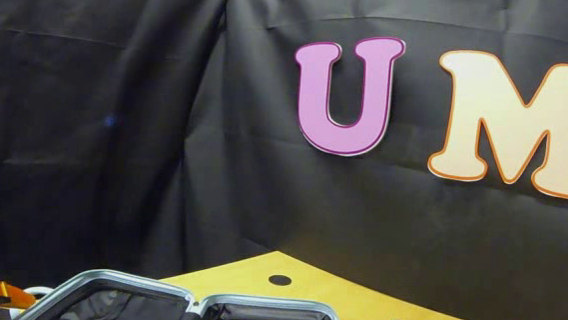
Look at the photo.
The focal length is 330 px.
the spot at x=277, y=69 vs the spot at x=520, y=127 closest: The spot at x=520, y=127.
camera-to-spot at x=316, y=47 distance: 84.0 cm.
sensor-to-spot at x=241, y=205 distance: 96.3 cm.
the spot at x=249, y=158 distance to camera: 93.8 cm.
